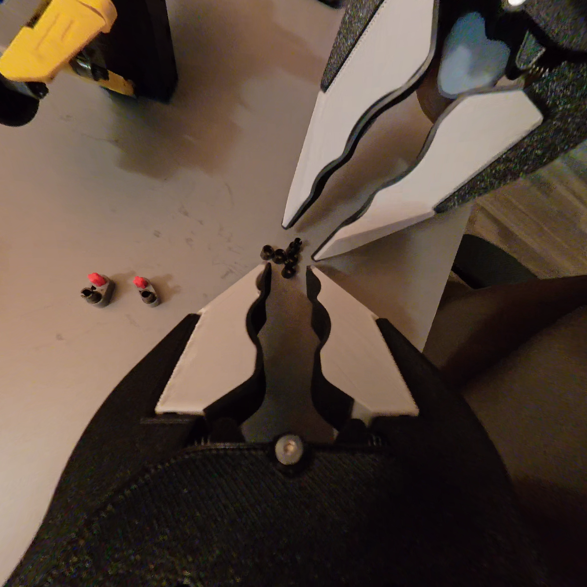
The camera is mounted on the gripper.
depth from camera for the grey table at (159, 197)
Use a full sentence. From the look of it, the grey table at (159, 197) is 150 mm from the camera.
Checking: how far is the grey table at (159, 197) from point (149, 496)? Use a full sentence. The actual distance between the grey table at (159, 197) and point (149, 496) is close to 152 mm.
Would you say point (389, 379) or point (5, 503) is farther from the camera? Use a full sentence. From the camera's viewpoint, the farther of point (389, 379) and point (5, 503) is point (5, 503).
